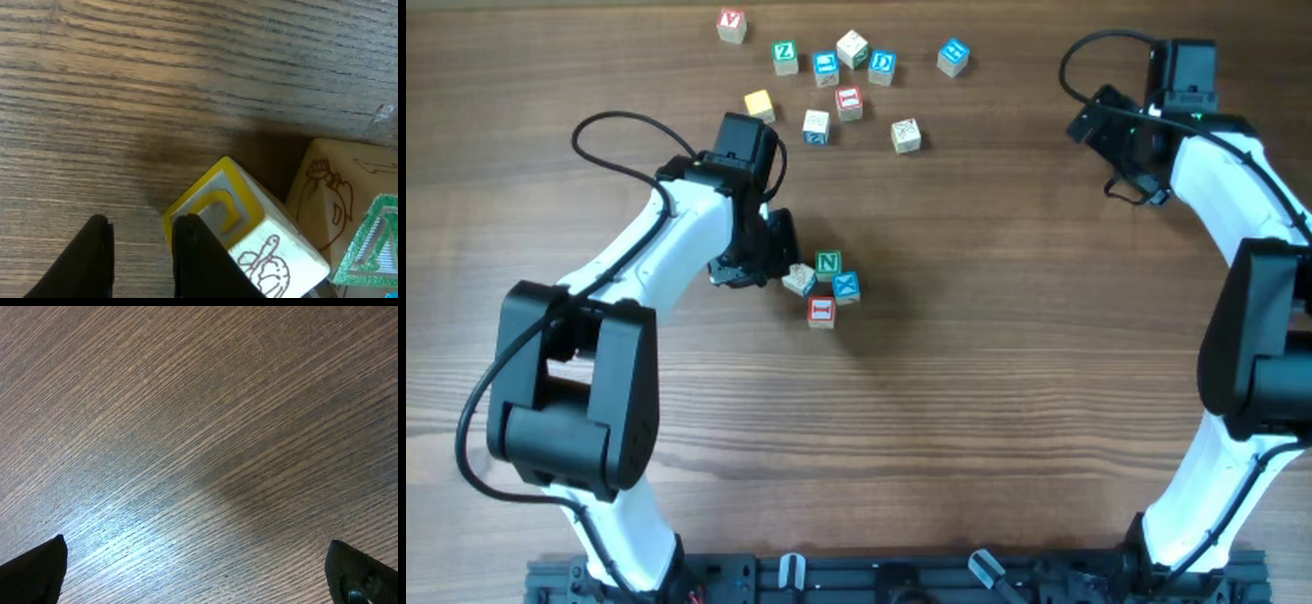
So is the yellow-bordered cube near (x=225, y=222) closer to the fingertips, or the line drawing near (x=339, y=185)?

the yellow-bordered cube

